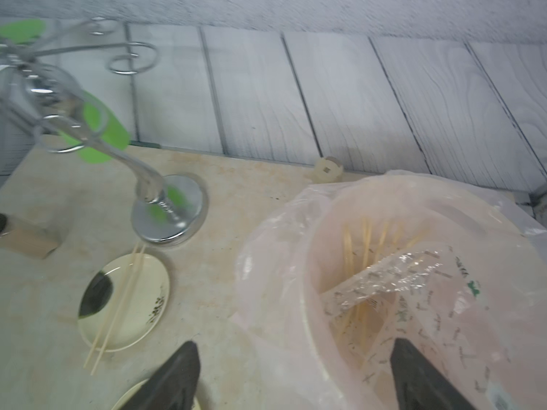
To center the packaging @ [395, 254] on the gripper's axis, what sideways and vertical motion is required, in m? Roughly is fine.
Move 0.09 meters to the right and 0.06 meters down.
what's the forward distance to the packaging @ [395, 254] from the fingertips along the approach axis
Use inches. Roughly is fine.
Still 5 inches.
